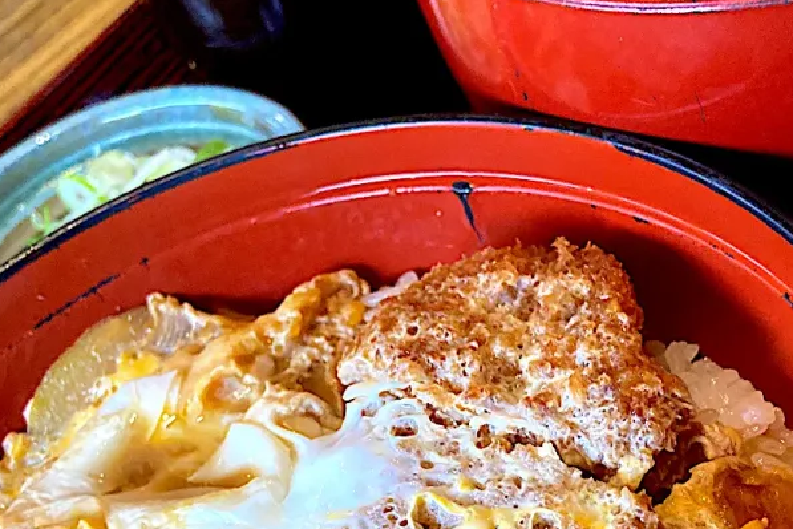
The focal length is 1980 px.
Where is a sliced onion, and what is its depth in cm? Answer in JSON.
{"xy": [108, 355], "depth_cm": 38.2}
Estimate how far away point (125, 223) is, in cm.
38.0
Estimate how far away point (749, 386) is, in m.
0.349
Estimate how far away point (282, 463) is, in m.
0.342
